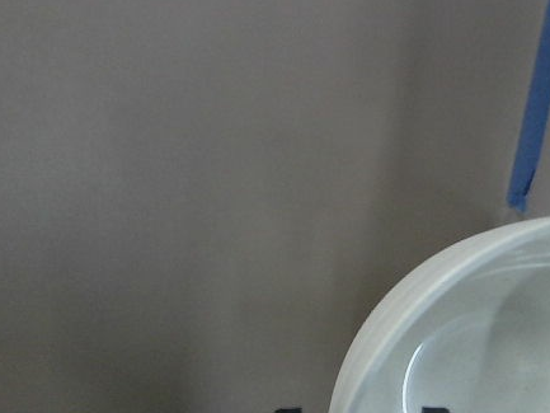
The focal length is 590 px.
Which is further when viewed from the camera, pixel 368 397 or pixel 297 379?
pixel 297 379

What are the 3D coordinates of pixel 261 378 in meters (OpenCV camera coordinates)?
(-0.005, 0.063, 0.216)

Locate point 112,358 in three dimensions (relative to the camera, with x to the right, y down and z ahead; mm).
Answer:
(-57, 54, 209)

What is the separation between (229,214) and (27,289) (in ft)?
0.235

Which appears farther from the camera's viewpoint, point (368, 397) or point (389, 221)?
point (389, 221)

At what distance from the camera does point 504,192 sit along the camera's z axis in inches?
8.62

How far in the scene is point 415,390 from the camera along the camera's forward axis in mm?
215

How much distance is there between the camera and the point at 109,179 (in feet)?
0.662

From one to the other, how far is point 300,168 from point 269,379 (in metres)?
0.079

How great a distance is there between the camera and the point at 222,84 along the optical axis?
0.664 ft

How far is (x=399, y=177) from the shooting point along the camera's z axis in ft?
0.700

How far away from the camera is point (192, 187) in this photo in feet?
0.673

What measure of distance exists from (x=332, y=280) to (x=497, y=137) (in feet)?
0.267

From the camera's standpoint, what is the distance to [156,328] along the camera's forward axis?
20.9 cm

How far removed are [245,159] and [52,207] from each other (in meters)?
0.066

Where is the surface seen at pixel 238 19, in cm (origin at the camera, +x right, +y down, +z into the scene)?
(-1.2, -6.2, 20.1)

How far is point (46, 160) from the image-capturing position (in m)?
0.199

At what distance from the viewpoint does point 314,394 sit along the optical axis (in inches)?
8.62

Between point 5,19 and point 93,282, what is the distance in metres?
0.088

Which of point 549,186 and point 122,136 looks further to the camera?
point 549,186
